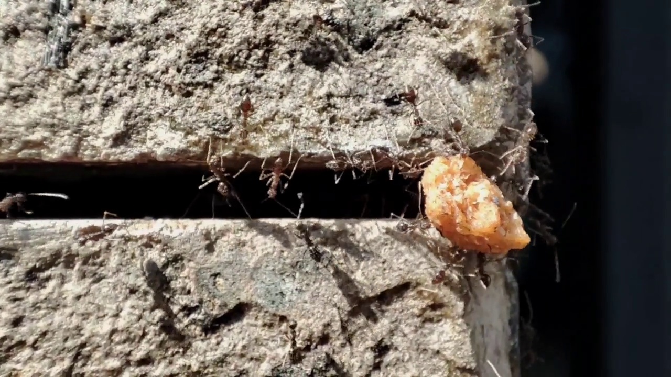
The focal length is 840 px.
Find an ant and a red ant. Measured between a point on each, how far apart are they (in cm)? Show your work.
Ant: at (220, 176), depth ≈ 10.8 cm
Red ant: at (246, 114), depth ≈ 10.6 cm
Offset across the image ≈ 0.8 cm
Depth offset = 10.8 − 10.6 = 0.2 cm
Distance = √(offset across the image² + depth offset²) = √(0.8² + 0.2²) = 0.8 cm
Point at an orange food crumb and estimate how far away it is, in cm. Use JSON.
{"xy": [471, 207], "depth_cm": 10.2}
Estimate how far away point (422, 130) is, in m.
0.11
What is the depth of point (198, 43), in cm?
10.6
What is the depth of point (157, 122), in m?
0.11
